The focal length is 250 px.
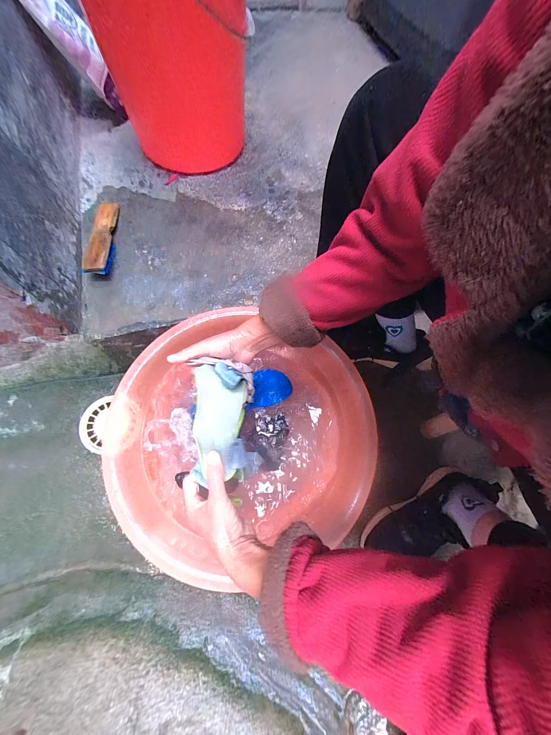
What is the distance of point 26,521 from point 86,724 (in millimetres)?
323

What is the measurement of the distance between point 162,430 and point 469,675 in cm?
49.3

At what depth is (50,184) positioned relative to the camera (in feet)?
1.60

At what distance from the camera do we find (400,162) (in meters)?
0.22

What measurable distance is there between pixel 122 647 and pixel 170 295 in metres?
0.60

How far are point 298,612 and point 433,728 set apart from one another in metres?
0.10

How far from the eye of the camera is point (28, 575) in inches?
17.64

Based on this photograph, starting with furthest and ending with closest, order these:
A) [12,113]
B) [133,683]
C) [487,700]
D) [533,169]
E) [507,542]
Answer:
[12,113]
[133,683]
[507,542]
[487,700]
[533,169]

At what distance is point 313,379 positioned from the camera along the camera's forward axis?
54.2cm

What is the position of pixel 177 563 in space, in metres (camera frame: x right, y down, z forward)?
(-0.142, 0.283, 0.359)

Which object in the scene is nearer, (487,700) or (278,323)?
(487,700)

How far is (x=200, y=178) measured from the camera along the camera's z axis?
648mm

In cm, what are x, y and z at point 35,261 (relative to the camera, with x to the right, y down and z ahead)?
(-38.0, -16.8, 39.2)

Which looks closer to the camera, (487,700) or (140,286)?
(487,700)

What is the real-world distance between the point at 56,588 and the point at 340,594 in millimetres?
535

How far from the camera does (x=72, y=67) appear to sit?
0.61 meters

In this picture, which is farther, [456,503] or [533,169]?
[456,503]

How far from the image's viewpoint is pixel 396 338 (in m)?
0.52

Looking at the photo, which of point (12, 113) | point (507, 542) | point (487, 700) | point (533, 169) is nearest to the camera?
point (533, 169)

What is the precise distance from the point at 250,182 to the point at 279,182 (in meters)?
0.08

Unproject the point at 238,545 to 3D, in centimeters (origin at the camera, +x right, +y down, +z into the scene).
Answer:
(-4.3, 20.5, 28.4)

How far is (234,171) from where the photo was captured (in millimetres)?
664

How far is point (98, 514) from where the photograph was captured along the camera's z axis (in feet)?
1.61
